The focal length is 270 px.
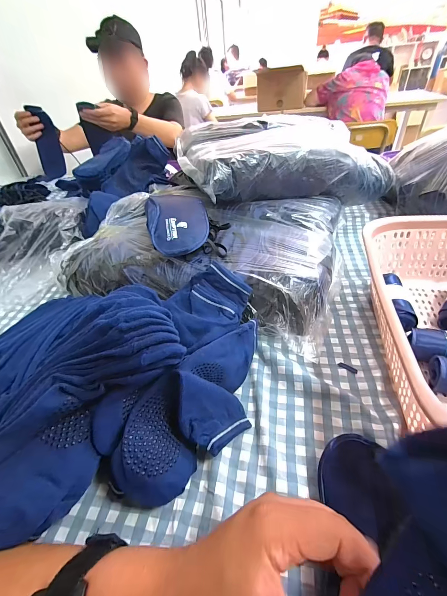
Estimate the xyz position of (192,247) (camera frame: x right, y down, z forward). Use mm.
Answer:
(-45, -73, 386)

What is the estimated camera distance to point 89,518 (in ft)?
0.829

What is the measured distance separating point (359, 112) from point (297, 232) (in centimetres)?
214.2

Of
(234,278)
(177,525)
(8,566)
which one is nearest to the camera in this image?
(8,566)

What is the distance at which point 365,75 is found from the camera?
77.34 inches

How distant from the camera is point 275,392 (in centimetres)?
33.3

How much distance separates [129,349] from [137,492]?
0.409 ft

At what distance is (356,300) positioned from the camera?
1.455 ft

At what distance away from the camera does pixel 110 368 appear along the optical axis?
8.67 inches

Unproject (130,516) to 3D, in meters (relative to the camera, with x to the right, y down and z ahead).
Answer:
(-0.085, 0.201, 0.249)

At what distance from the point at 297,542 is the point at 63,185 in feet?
4.230

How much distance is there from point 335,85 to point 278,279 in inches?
96.69

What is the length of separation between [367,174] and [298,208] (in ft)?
0.623

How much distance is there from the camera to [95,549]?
0.186m

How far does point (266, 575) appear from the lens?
140mm

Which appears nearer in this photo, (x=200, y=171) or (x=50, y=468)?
(x=50, y=468)

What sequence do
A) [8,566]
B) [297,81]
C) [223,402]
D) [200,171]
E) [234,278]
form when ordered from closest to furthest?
[8,566] < [223,402] < [234,278] < [200,171] < [297,81]

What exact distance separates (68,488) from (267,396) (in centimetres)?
21.2

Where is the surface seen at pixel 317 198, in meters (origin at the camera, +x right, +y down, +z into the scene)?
(0.194, -0.205, 0.560)

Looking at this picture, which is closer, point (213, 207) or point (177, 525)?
point (177, 525)

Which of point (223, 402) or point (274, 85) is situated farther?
point (274, 85)

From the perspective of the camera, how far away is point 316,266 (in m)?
0.387

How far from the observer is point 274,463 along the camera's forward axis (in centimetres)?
26.8
